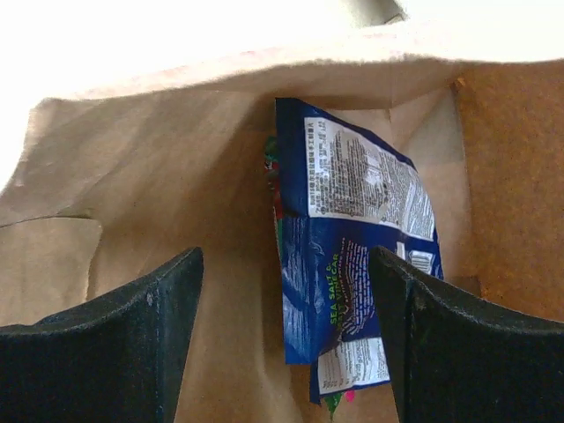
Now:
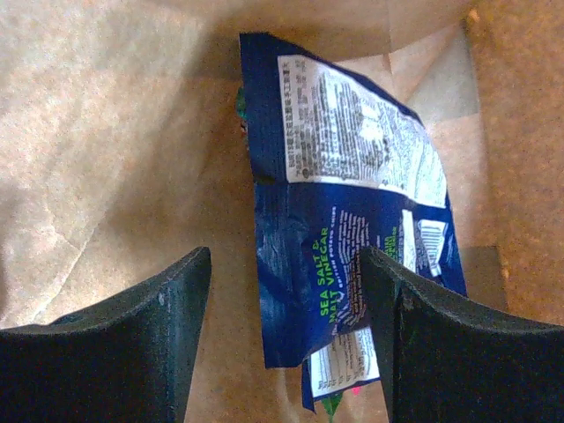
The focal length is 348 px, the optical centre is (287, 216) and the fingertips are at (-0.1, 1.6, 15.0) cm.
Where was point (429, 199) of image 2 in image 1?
[419, 233]
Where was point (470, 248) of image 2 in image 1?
[454, 278]
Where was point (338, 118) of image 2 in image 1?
[349, 167]
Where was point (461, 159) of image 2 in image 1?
[448, 199]
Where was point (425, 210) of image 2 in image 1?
[415, 242]
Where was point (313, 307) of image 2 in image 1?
[325, 316]
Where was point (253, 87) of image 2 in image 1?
[284, 141]
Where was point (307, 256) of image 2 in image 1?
[321, 275]
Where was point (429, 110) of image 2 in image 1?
[421, 155]
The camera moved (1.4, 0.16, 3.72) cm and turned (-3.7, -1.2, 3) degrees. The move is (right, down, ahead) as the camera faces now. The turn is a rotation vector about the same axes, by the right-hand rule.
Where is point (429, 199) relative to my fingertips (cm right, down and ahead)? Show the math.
Same point in image 1: (419, 233)
Lens distortion: small
Without the rotation = (419, 233) rotated by (3.7, 1.2, -3) degrees = (427, 203)
Parallax in y = 203 − 199 = 4 px, too small to triangulate
Estimated depth ≈ 23.0 cm
Right of the camera = (x − centre x) × depth / focal length = (429 − 287) × 23.0 / 348 = 9.4 cm
Down from the camera = (y − centre y) × depth / focal length = (199 − 216) × 23.0 / 348 = -1.1 cm
Offset = (right, down, depth) − fingertips = (9.4, -1.1, 23.0) − (-0.1, 1.6, 15.0) = (9.5, -2.7, 8.0) cm
Would the fingertips close on that exact spot? no
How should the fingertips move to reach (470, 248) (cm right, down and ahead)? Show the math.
Same point in image 1: (454, 278)
Lens distortion: small
Without the rotation = (454, 278) rotated by (3.7, 1.2, -3) degrees = (464, 247)
Parallax in x = 464 − 470 = -6 px, too small to triangulate
Estimated depth ≈ 28.8 cm
Right of the camera ≈ 15.3 cm
Down from the camera ≈ 2.7 cm
Offset = (right, down, depth) − fingertips = (15.3, 2.7, 28.8) − (-0.1, 1.6, 15.0) = (15.4, 1.1, 13.8) cm
Would the fingertips close on that exact spot? no
